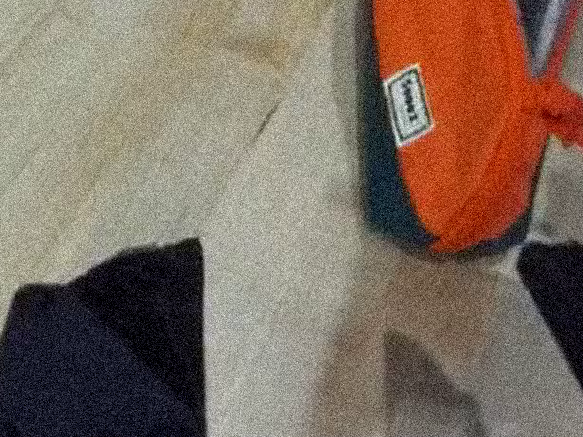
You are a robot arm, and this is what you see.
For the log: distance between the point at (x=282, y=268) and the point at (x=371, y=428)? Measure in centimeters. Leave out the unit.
8.0
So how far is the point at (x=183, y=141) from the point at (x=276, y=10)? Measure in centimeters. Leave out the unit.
10.7
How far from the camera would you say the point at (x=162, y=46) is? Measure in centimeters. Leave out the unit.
37.5
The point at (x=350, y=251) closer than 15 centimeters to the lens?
no
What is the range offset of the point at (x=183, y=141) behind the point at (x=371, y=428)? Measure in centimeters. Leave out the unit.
4.6
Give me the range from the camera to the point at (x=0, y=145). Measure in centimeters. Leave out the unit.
32.8
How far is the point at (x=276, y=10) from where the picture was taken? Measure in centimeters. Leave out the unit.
40.2
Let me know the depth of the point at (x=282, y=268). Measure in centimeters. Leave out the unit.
32.9
